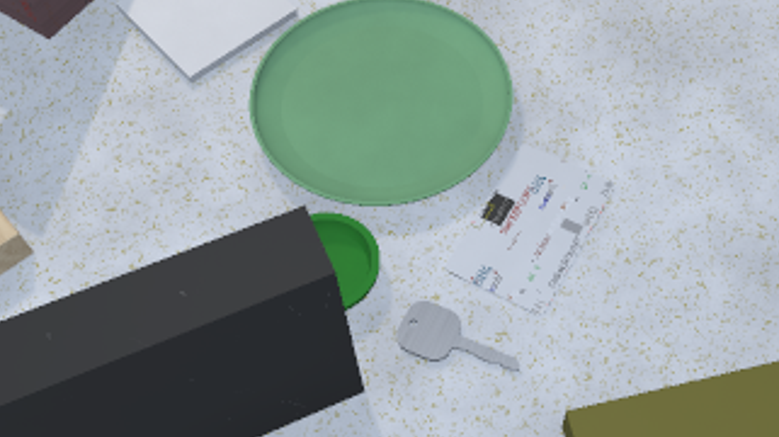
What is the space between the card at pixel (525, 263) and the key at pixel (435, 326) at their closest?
1.9 centimeters
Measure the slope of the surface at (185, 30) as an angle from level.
0 deg
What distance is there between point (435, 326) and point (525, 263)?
5.6 centimeters
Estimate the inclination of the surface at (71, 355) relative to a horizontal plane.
0 deg
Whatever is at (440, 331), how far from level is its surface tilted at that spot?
0 deg
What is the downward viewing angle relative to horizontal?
58 deg
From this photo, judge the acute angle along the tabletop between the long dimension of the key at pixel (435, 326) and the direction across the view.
27 deg
